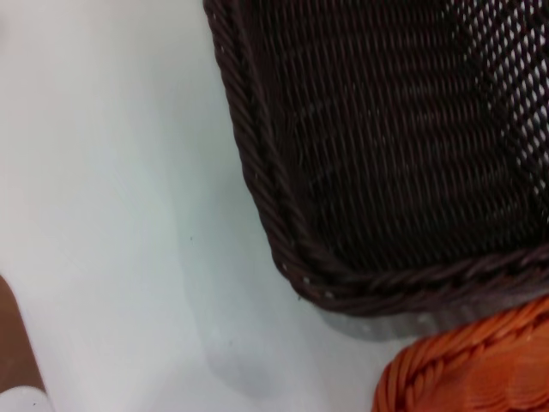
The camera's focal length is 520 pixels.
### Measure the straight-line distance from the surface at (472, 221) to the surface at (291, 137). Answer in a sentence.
The surface at (291, 137) lies at a distance from the surface at (472, 221) of about 0.12m.

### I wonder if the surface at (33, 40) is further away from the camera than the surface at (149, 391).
yes

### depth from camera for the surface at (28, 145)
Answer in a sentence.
The z-distance from the camera to the surface at (28, 145) is 0.30m.

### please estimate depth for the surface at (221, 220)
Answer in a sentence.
Seen from the camera, the surface at (221, 220) lies at a depth of 0.30m.

